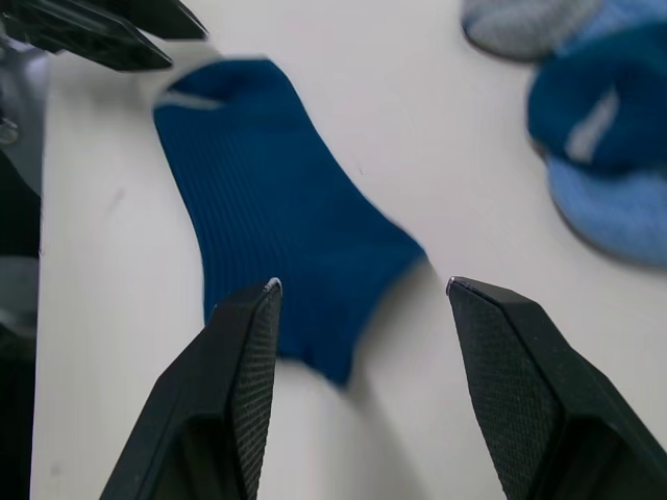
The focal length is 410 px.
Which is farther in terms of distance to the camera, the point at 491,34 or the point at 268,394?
the point at 491,34

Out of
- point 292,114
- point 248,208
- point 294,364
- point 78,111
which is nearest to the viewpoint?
point 294,364

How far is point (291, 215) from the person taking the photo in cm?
18.7

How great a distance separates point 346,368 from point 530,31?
205 millimetres

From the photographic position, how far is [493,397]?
7.8cm

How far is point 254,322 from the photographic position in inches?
2.97

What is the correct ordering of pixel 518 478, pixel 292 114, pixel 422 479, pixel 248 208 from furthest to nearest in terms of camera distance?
1. pixel 292 114
2. pixel 248 208
3. pixel 422 479
4. pixel 518 478

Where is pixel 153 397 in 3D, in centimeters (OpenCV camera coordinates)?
(-2.8, 2.3, 6.4)

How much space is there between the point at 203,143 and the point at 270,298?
16.1 cm

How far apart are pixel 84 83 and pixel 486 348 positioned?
1.035 feet

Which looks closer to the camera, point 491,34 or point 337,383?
point 337,383

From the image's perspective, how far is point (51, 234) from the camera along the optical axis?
0.693ft

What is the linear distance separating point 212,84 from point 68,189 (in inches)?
4.04

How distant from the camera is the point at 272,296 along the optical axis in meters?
0.097

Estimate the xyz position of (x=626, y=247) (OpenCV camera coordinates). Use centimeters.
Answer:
(11.2, -0.2, 15.3)

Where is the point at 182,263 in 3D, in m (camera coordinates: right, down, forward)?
(-0.068, 0.005, 0.185)

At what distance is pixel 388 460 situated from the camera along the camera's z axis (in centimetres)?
13.1

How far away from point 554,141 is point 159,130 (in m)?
0.211

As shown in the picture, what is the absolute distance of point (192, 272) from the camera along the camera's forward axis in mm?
181

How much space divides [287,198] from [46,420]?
0.133 metres

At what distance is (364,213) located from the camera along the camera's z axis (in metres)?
0.184

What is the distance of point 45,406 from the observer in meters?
0.162

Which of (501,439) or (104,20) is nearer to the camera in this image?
(501,439)
